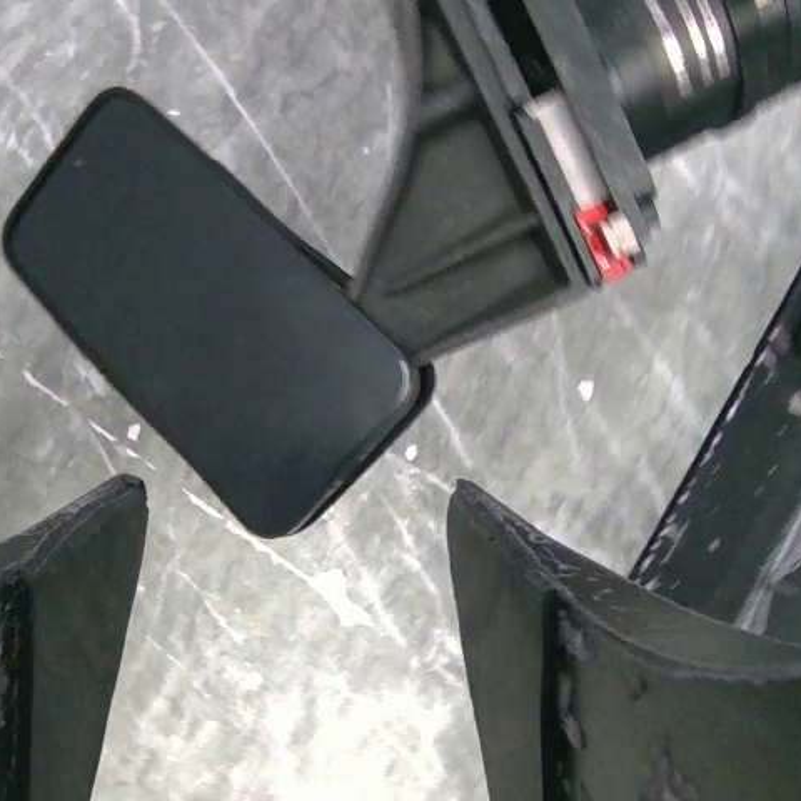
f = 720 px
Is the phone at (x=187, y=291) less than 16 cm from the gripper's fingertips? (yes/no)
yes
